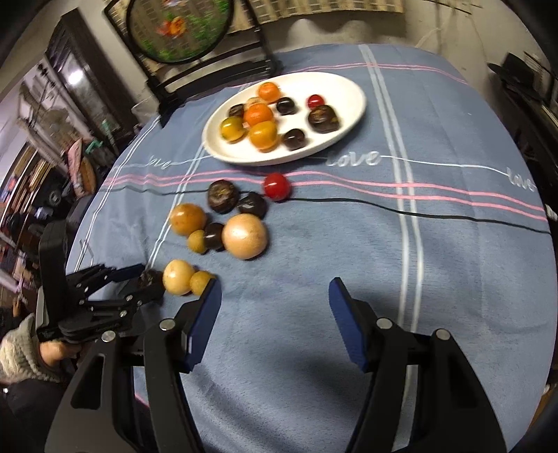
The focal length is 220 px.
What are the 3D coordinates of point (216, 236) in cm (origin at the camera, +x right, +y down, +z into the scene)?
(-6.4, 0.9, 22.1)

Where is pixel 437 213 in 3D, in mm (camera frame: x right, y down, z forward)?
(156, -14, 164)

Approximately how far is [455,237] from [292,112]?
11.61 inches

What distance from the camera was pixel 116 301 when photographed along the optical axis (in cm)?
16.6

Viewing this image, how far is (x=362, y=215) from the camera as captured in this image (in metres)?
0.189

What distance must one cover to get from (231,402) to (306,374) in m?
0.076

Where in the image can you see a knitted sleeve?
(22, 352)

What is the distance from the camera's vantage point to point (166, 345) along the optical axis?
0.202 feet

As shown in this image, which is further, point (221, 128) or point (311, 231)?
point (221, 128)

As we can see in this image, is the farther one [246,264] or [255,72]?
[255,72]

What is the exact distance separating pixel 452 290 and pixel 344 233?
11.5 centimetres

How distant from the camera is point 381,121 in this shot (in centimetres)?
24.2

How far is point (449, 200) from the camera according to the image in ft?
0.535

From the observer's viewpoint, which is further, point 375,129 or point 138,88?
point 138,88

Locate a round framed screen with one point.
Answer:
(178, 28)

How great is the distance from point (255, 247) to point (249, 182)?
104mm

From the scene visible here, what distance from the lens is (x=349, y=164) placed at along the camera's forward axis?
0.234 meters

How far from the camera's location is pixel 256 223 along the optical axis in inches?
8.10

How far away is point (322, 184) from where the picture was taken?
8.79 inches
